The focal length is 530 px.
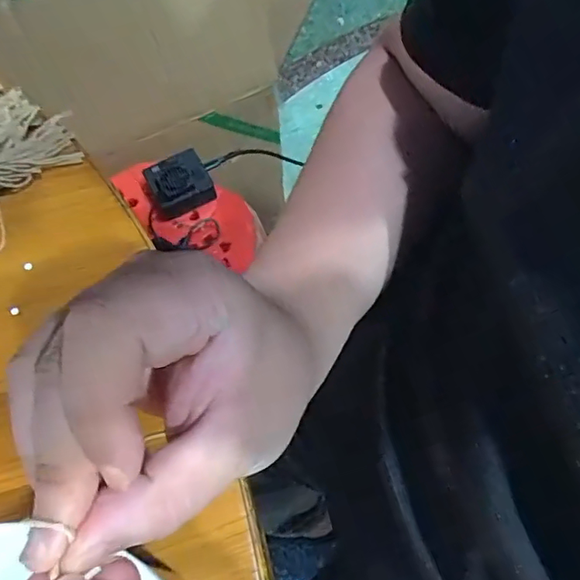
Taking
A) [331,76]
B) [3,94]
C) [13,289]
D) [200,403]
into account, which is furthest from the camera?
[331,76]

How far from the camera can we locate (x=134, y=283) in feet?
0.512

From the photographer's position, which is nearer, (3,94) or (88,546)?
(88,546)

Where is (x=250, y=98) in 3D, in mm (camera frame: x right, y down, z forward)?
(-62, -302, 836)

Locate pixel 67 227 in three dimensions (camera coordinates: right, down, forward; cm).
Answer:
(-16.1, -4.5, 38.6)

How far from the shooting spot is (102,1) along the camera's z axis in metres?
0.638

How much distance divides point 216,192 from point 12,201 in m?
0.360

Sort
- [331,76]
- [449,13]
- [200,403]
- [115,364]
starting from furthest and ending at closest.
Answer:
[331,76] > [449,13] > [200,403] > [115,364]

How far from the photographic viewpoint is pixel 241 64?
1487 mm

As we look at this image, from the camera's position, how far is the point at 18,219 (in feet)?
1.258

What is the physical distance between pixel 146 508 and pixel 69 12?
2.132 feet

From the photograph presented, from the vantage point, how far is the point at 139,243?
38.1cm

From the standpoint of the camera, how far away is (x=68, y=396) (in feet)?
0.471

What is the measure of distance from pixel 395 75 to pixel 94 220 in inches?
9.10

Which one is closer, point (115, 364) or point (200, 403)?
point (115, 364)

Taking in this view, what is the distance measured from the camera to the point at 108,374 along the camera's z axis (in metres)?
0.143

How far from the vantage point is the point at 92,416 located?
0.463ft

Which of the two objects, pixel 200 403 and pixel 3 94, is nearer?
pixel 200 403

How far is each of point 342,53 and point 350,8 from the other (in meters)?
0.153

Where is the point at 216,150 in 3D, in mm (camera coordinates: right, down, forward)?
(-123, -234, 893)

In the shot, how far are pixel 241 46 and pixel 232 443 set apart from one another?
1.408 m

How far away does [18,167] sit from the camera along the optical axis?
391mm
